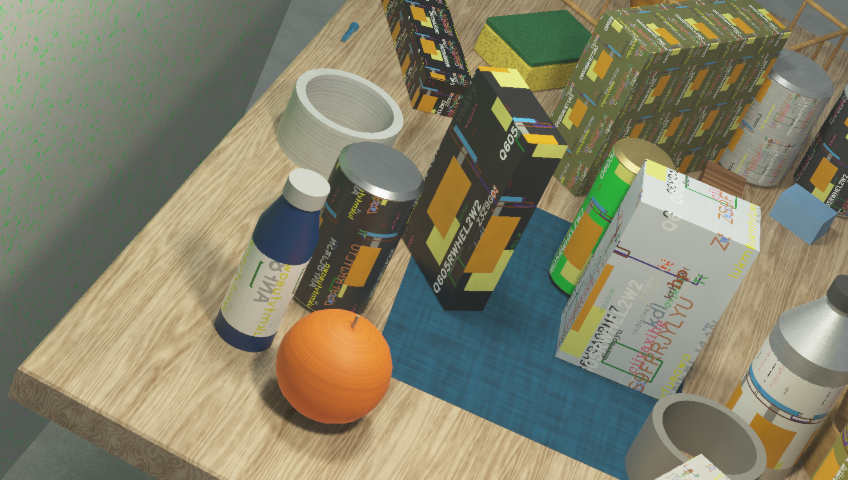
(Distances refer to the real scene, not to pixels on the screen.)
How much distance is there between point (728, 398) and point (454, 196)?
0.905 ft

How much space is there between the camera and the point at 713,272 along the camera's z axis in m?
1.66

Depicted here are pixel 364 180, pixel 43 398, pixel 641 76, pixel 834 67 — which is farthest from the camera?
pixel 834 67

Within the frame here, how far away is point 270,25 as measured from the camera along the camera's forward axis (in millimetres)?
2498

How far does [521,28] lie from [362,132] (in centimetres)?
31.5

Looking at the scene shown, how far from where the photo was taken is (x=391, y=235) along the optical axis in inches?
63.54

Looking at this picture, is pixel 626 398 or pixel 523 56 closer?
pixel 626 398

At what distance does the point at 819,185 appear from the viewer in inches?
80.88

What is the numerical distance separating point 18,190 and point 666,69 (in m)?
0.54

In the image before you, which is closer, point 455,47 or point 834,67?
point 455,47

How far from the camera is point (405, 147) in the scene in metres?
1.88

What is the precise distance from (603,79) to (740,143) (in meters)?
0.21

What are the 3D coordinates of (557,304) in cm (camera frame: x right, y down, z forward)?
(10.6, 5.1, 178.1)

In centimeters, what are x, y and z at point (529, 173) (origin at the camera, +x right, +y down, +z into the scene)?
(7.8, -4.9, 164.8)

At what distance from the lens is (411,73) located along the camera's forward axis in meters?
1.95

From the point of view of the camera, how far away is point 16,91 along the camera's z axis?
5.380 feet

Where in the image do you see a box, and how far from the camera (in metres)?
(659, 281), 1.673 metres

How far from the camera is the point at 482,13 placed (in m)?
2.12
